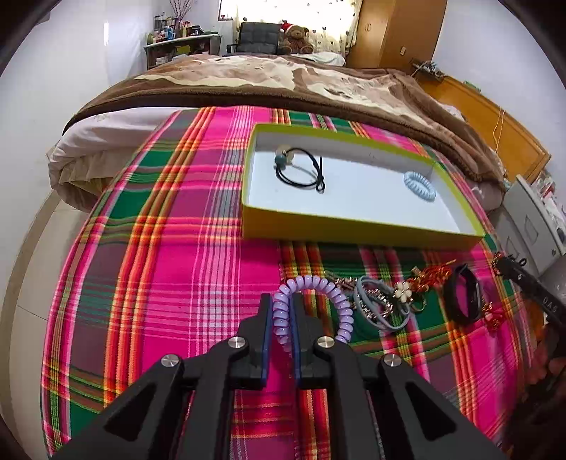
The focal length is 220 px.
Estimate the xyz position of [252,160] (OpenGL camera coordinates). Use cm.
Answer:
(-2.9, 8.7, -21.5)

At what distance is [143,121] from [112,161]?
136 mm

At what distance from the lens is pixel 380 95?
3.070 ft

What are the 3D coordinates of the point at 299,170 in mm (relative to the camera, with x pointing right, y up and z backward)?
(22, 81, -229)

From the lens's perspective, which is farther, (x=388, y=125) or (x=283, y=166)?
(x=388, y=125)

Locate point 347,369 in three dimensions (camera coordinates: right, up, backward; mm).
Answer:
(22, -41, -61)

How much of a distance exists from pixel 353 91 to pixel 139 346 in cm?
117.1

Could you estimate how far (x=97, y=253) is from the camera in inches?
5.41

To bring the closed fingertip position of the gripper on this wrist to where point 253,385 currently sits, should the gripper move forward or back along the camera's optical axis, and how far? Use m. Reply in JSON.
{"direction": "back", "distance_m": 0.067}

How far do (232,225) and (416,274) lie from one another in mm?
167

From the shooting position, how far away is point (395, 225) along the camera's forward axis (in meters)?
0.15

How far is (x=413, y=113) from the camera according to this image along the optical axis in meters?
0.86

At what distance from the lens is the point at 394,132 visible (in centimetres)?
45.9

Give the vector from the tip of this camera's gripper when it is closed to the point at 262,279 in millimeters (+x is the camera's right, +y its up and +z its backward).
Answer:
(-12, 10, -21)

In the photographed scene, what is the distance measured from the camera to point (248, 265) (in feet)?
0.51

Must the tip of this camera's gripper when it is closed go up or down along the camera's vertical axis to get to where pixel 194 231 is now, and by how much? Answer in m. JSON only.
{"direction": "up", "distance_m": 0.044}

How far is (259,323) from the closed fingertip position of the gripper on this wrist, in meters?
0.04

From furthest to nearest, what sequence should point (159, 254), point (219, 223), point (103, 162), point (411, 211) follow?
point (103, 162) > point (411, 211) > point (219, 223) > point (159, 254)

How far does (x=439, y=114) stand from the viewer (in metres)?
0.77

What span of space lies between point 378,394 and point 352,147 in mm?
272

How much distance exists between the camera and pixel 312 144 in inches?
9.86

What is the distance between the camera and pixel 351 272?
0.16 metres

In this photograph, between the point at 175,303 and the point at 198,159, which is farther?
the point at 198,159

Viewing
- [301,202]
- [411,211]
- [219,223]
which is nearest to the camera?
[219,223]

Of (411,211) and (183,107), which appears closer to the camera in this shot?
(411,211)

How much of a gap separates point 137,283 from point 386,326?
7.06 inches
